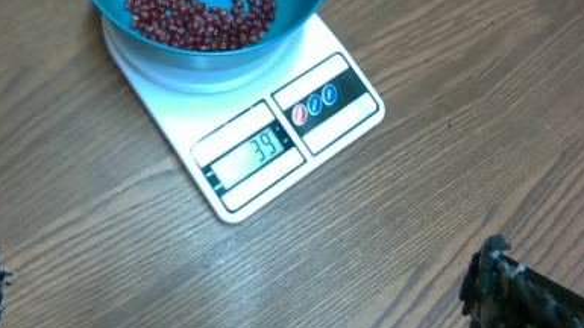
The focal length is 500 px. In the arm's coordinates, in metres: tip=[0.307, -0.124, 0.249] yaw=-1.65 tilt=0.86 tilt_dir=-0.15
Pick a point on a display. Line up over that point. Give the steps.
Display: at (260, 149)
Spot straight below the gripper: (203, 296)
Error right in the image ~ 0.035 m
Error up in the image ~ 0.097 m
Image right, in the arm's axes = (cos(yaw), sin(yaw)) = (cos(-1.65), sin(-1.65)) = (-0.079, -0.997)
Image up, in the arm's axes = (-sin(yaw), cos(yaw)) = (0.997, -0.079)
Move = error right * image right + error up * image up = 0.035 * (-0.079, -0.997) + 0.097 * (0.997, -0.079) = (0.094, -0.043) m
Target = tip + move = (0.307, -0.124) + (0.094, -0.043) = (0.401, -0.167) m
Length of the move = sqrt(0.094**2 + (-0.043)**2) = 0.103 m
Lined up before moving (within 0.02 m)? 0.103 >= 0.02, so no
